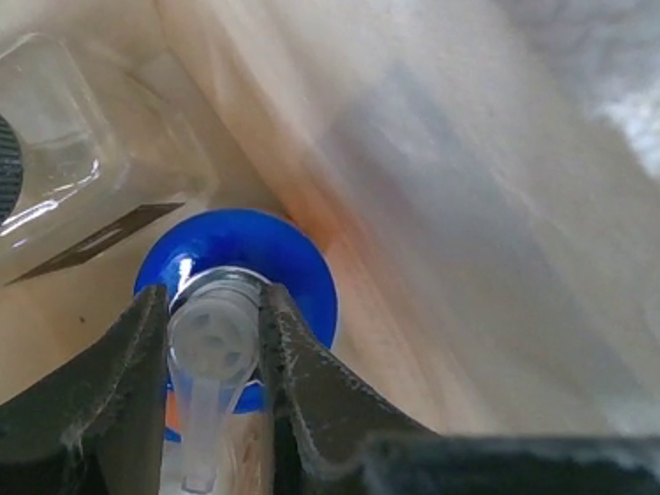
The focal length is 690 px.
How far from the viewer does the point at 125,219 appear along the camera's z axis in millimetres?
207

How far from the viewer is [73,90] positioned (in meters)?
0.15

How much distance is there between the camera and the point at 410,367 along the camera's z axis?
0.832 ft

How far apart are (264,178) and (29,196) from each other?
13.9 cm

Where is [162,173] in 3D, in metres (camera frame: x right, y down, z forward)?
(-0.047, -0.021, 0.189)

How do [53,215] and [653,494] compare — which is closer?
[653,494]

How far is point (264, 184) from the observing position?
0.938ft

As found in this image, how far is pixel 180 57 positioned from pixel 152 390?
21.6 centimetres

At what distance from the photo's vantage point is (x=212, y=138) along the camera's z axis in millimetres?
287

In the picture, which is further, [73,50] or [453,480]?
[73,50]

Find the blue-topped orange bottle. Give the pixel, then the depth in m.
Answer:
(291, 268), 0.180 m

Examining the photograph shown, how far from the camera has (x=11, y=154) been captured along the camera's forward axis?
14.5 cm

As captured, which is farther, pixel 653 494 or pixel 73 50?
pixel 73 50

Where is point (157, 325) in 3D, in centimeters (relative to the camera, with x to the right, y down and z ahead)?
(-3.0, 1.3, 11.7)

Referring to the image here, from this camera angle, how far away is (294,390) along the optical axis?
0.09 m

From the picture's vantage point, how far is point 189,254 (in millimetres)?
179
